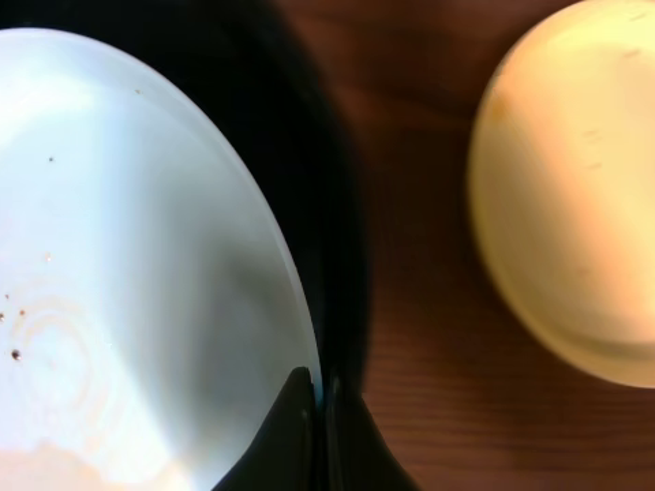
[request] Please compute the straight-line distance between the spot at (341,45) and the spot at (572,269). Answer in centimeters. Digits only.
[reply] 15.2
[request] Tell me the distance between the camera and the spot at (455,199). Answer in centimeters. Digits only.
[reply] 20.9
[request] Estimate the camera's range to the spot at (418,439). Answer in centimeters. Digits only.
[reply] 19.2
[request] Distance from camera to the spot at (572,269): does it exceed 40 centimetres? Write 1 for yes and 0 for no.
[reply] 0
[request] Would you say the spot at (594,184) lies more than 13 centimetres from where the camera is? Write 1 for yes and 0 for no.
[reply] 1
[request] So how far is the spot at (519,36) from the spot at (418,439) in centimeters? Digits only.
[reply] 20.1
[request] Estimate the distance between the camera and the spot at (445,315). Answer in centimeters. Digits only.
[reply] 20.2
